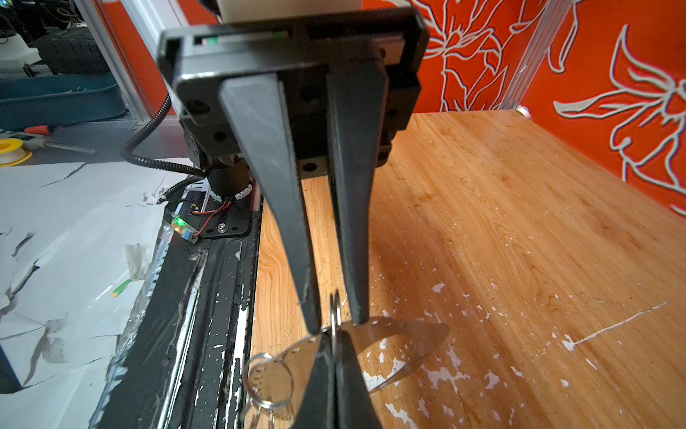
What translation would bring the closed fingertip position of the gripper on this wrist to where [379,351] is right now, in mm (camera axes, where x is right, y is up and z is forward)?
(46, -89, 158)

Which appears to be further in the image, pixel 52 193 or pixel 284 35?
pixel 52 193

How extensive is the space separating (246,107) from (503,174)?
1.808 ft

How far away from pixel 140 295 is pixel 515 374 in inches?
16.59

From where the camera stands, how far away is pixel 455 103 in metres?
0.74

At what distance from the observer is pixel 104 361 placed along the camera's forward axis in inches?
9.36

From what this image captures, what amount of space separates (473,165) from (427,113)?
24.2 cm

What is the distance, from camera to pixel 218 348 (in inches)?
9.88

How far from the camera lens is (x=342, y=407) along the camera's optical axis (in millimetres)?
63

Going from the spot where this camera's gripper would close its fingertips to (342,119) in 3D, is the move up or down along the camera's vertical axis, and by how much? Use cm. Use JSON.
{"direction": "up", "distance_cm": 7.9}

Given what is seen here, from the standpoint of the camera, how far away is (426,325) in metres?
0.27

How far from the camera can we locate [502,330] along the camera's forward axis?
10.76 inches

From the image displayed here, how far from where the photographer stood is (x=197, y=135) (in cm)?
10.7

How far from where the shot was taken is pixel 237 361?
24.3cm

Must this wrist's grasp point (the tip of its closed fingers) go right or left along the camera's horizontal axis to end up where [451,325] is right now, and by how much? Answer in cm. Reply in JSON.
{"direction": "right", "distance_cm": 13.2}

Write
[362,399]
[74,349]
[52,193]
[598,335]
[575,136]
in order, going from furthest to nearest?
[575,136]
[52,193]
[598,335]
[74,349]
[362,399]

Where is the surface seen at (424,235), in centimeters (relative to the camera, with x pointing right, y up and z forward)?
(13.7, -3.6, 36.8)

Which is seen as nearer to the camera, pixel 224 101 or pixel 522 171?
pixel 224 101

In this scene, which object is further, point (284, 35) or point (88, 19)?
point (88, 19)

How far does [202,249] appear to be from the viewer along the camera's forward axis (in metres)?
0.33

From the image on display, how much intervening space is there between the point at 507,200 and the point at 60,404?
0.62m

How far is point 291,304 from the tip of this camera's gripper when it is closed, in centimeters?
20.4

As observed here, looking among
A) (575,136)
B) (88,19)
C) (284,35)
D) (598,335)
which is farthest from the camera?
(575,136)

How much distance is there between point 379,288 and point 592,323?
250mm

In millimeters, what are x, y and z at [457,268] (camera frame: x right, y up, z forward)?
(166, -76, 329)

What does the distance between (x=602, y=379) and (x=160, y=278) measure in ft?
1.64

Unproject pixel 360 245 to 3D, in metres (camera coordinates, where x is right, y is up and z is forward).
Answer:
(0.008, -0.011, 0.079)
